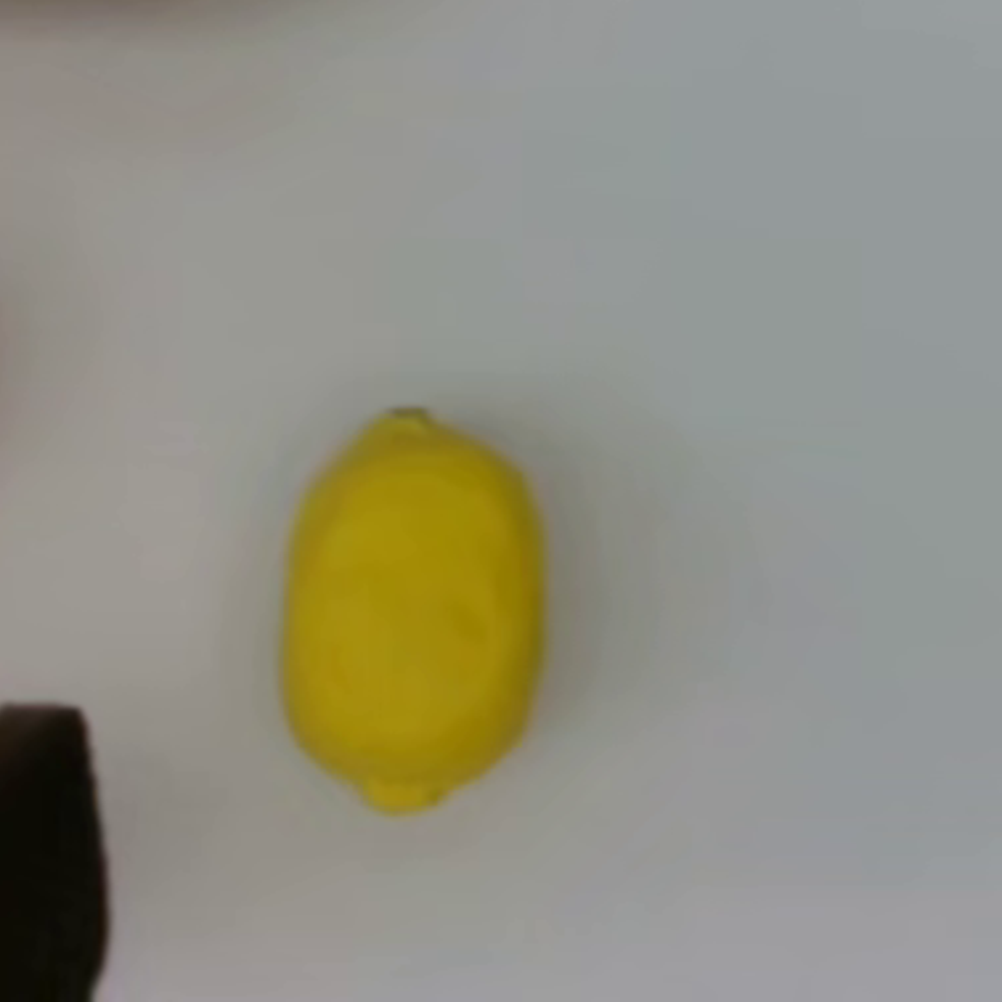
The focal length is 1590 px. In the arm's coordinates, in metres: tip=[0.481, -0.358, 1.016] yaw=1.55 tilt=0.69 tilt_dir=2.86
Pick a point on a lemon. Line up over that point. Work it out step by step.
Lemon: at (414, 613)
Where the gripper would land: (471, 816)
Error right in the picture ≈ -0.018 m
Error up in the picture ≈ 0.041 m
Picture right, in the arm's axes = (cos(yaw), sin(yaw)) = (cos(1.55), sin(1.55)) = (0.021, 1.000)
Picture up, in the arm's axes = (-sin(yaw), cos(yaw)) = (-1.000, 0.021)
Move = error right * picture right + error up * picture up = -0.018 * (0.021, 1.000) + 0.041 * (-1.000, 0.021) = (-0.041, -0.017) m
Goal = tip + move = (0.481, -0.358) + (-0.041, -0.017) = (0.440, -0.375) m
Length of the move = sqrt((-0.041)^2 + (-0.017)^2) = 0.044 m
Lined up before the move (within 0.02 m)? 0.044 >= 0.02, so no
